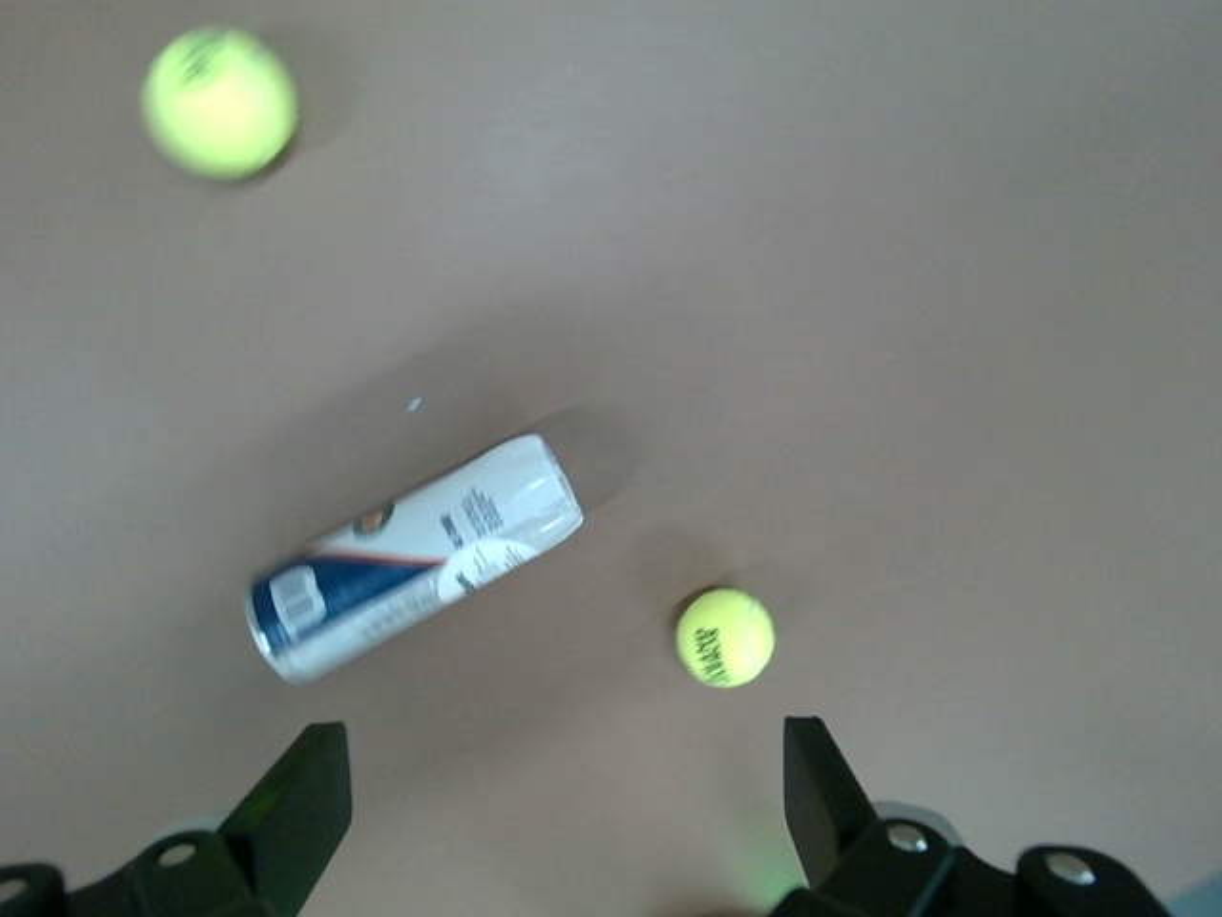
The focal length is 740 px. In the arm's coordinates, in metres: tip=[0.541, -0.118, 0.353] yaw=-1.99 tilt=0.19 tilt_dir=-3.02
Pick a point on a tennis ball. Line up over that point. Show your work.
Tennis ball: pixel (218, 100)
Where the gripper would land: (541, 405)
Gap right in the picture ≈ -0.163 m
Gap up in the picture ≈ 0.180 m
Picture right, in the arm's axes = (cos(yaw), sin(yaw)) = (cos(-1.99), sin(-1.99)) = (-0.407, -0.913)
Picture up, in the arm's axes = (-sin(yaw), cos(yaw)) = (0.913, -0.407)
Move = gap right · picture right + gap up · picture up = -0.163 · (-0.407, -0.913) + 0.180 · (0.913, -0.407) = (0.231, 0.076) m
New position = tip + move = (0.541, -0.118) + (0.231, 0.076) = (0.772, -0.042) m
Length of the move = √(0.231² + 0.076²) = 0.243 m
Lined up already (within 0.02 m)? 0.243 ≥ 0.02, so no
